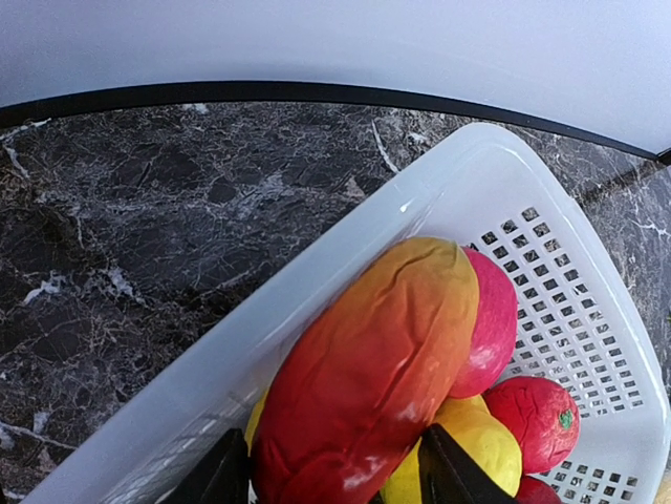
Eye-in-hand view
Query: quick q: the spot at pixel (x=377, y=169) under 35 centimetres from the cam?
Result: yes
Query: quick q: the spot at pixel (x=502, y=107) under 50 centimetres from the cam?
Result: yes
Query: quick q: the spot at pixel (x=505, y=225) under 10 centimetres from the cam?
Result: no
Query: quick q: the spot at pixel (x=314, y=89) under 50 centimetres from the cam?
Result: yes
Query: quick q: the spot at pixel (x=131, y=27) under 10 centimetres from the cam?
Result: no
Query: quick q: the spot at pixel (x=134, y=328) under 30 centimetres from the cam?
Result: yes
